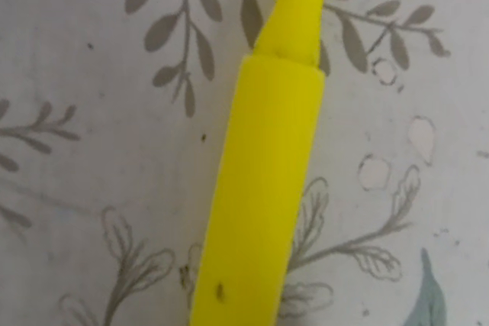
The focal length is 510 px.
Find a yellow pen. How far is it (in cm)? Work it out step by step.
Location: (282, 50)
Opposite edges: (203, 244), (287, 261)
Size in pixels = √((287 - 203)² + (261 - 244)²) = 86 px
Physical size ≈ 1.4 cm
Distance = focal length × physical size / size in pixels = 510 × 1.4 / 86 = 8.3 cm
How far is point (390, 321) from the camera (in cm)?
10.4
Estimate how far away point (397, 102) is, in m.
0.100
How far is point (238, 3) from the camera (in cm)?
9.3
